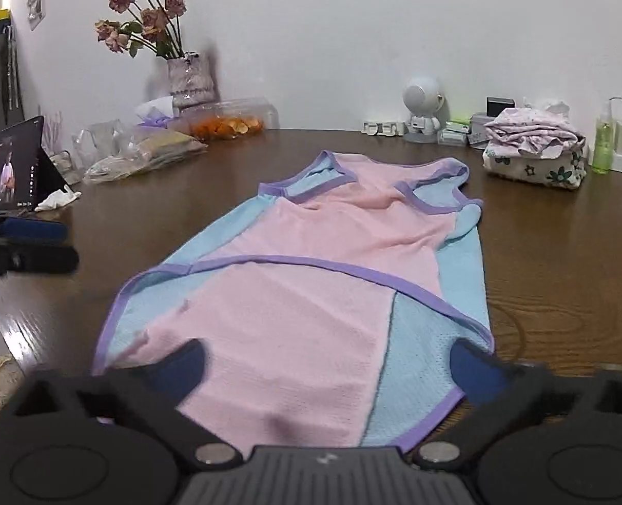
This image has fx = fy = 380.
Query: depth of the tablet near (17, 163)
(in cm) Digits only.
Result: 62.5
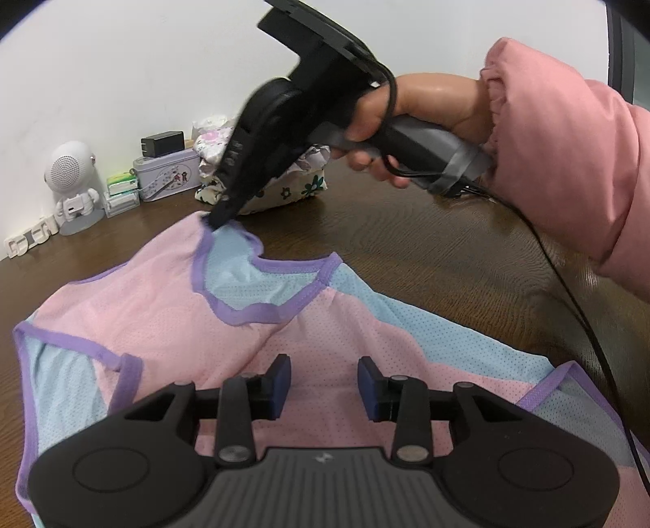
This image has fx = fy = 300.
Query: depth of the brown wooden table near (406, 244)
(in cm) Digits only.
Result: 30.7
